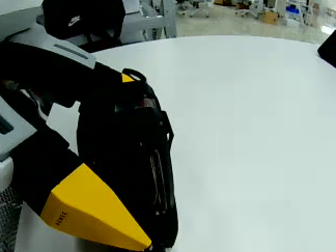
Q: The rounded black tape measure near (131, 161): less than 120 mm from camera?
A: Yes
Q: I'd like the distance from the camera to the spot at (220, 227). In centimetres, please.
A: Approximately 13.6 cm
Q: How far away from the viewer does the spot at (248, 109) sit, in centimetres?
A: Approximately 24.0 cm
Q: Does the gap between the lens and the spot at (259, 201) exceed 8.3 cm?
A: Yes
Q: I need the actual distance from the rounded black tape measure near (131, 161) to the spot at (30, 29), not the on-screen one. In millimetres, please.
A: Approximately 126 mm
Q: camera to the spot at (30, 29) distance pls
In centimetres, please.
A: Approximately 12.8 cm
